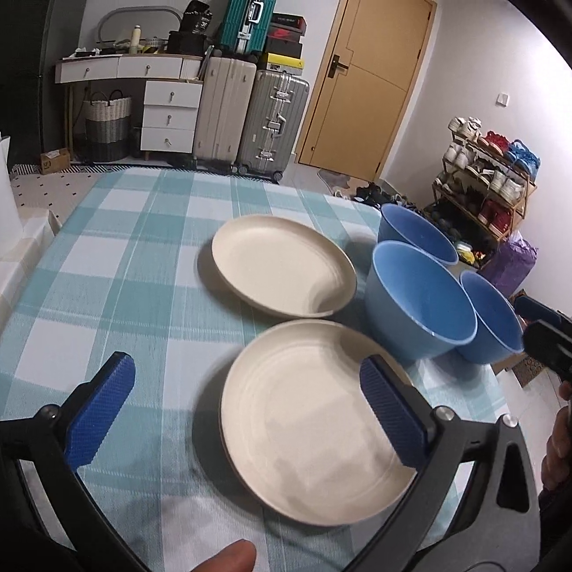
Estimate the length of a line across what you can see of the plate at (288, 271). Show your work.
Actual span ≈ 22.2 cm
Edge pixels: (215, 235), (350, 299)
Span in pixels = √((350 − 215)² + (299 − 235)²) = 149 px
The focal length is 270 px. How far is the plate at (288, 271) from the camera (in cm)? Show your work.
Distance from the camera = focal length × actual span ÷ span in pixels = 270 × 22.2 ÷ 149 = 40.2 cm
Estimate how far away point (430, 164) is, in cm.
206.8
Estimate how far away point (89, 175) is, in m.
1.60
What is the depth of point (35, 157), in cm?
159.5
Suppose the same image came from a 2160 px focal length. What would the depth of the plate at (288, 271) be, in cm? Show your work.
Distance from the camera = focal length × actual span ÷ span in pixels = 2160 × 22.2 ÷ 149 = 321.8 cm
